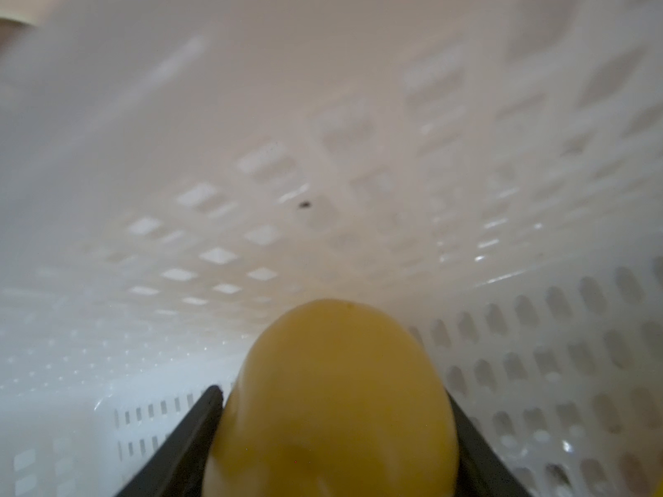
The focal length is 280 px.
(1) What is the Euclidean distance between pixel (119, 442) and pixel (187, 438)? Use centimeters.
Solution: I get 13.4 centimeters.
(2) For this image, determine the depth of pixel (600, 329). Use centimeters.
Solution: About 9.2 centimeters from the camera.
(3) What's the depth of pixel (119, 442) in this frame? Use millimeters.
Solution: It's roughly 155 millimeters from the lens.
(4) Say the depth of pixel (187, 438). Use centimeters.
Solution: 6.8 centimeters or so.
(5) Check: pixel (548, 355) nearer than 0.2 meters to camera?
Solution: yes
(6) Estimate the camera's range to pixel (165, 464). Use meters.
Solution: It's 0.061 meters away.
